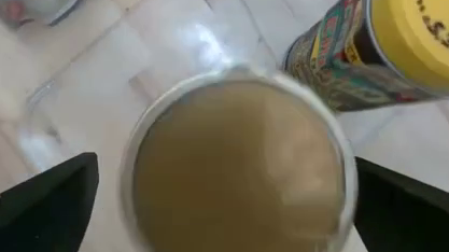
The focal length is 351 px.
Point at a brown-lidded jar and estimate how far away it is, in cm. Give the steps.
Position in the image: (238, 179)
Edge pixels: (138, 236), (339, 128)
Apparent span = √((339 − 138)² + (236 − 128)²) = 228 px
True span ≈ 5.6 cm
Depth = focal length × true span / apparent span = 351 × 5.6 / 228 = 8.6 cm
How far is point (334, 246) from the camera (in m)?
0.084
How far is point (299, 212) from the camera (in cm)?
8.5
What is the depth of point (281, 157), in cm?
8.7
